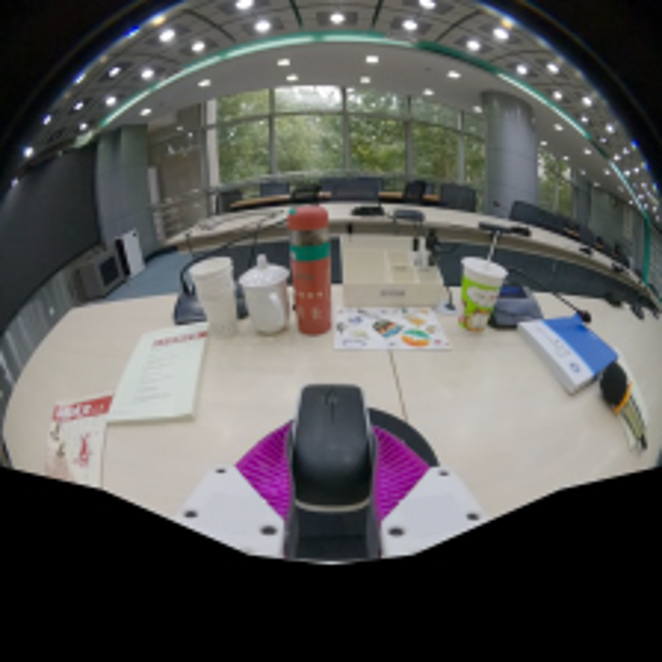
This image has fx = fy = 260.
In camera coordinates, the point at (474, 166) has a depth of 3904mm.
The distance between the lens and the point at (376, 364) is 403mm.
Of the point at (155, 477) and the point at (178, 184), the camera is closer to the point at (155, 477).
